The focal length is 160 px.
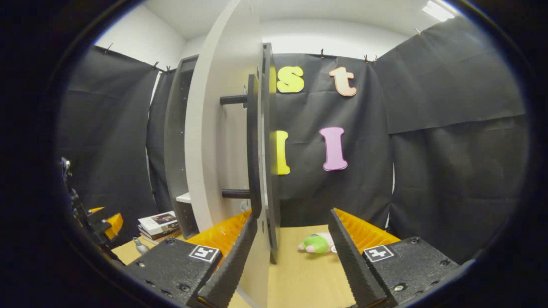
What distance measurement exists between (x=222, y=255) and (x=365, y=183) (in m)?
0.919

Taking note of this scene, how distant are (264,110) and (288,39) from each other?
992mm

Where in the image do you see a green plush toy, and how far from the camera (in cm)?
(316, 242), 46.7 cm

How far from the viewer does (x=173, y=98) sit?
0.410 metres

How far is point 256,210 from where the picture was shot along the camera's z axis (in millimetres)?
133

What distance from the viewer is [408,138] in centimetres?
63.8

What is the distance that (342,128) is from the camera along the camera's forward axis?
815 millimetres

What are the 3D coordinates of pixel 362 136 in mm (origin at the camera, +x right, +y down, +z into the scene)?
(504, -112, 803)

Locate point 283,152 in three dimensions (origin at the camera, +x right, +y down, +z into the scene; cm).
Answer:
(5.0, -0.9, 84.5)

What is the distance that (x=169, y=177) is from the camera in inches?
15.55

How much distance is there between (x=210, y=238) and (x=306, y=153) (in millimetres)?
780

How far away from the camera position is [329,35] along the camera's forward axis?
873 mm

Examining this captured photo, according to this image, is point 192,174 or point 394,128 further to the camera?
point 394,128

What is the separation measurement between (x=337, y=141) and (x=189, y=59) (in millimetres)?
824

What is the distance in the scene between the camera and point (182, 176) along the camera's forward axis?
452 millimetres

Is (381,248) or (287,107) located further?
(287,107)

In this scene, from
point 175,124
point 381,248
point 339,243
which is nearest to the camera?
point 381,248

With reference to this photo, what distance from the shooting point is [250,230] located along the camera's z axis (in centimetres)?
11.7

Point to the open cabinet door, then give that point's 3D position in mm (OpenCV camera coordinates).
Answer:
(221, 132), at (-50, -23, 142)
